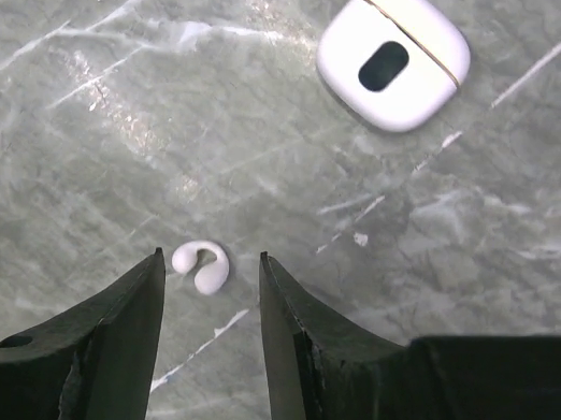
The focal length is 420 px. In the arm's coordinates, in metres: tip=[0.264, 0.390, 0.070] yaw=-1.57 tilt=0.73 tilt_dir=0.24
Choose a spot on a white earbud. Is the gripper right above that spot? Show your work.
White earbud: at (211, 277)
Where the gripper would land: (240, 232)
Offset right in the image ~ -0.013 m
Offset up in the image ~ -0.022 m
Image right, in the arm's axes = (cos(yaw), sin(yaw)) = (cos(-1.57), sin(-1.57)) = (0.001, -1.000)
Image up, in the arm's axes = (-sin(yaw), cos(yaw)) = (1.000, 0.001)
Move = offset right * image right + offset up * image up = -0.013 * (0.001, -1.000) + (-0.022) * (1.000, 0.001) = (-0.022, 0.013) m
Goal = tip + move = (0.264, 0.390) + (-0.022, 0.013) = (0.242, 0.403) m
Length of the move = sqrt((-0.022)**2 + 0.013**2) = 0.026 m
Lined up (within 0.02 m)? 0.026 >= 0.02, so no
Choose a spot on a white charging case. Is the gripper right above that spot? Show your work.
White charging case: at (392, 57)
Where the gripper would land: (240, 232)
Offset right in the image ~ 0.062 m
Offset up in the image ~ 0.074 m
Image right, in the arm's axes = (cos(yaw), sin(yaw)) = (cos(-1.57), sin(-1.57)) = (0.001, -1.000)
Image up, in the arm's axes = (-sin(yaw), cos(yaw)) = (1.000, 0.001)
Move = offset right * image right + offset up * image up = 0.062 * (0.001, -1.000) + 0.074 * (1.000, 0.001) = (0.074, -0.062) m
Goal = tip + move = (0.264, 0.390) + (0.074, -0.062) = (0.338, 0.328) m
Length of the move = sqrt(0.074**2 + (-0.062)**2) = 0.097 m
Lined up (within 0.02 m)? 0.097 >= 0.02, so no
